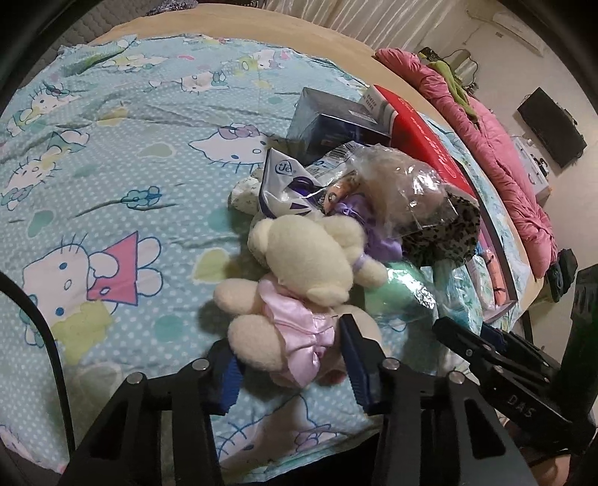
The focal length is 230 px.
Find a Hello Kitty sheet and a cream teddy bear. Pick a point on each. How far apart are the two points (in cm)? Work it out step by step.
Hello Kitty sheet: pixel (112, 168), depth ≈ 12.7 cm
Cream teddy bear: pixel (310, 262), depth ≈ 11.4 cm
Difference in the image plane ≈ 17.0 cm
Depth difference = 12.7 − 11.4 = 1.3 cm
Distance = √(difference in the image plane² + depth difference²) = √(17.0² + 1.3²) = 17.0 cm
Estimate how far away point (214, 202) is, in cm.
15.3
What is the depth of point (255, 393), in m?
0.11
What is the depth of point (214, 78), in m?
0.23
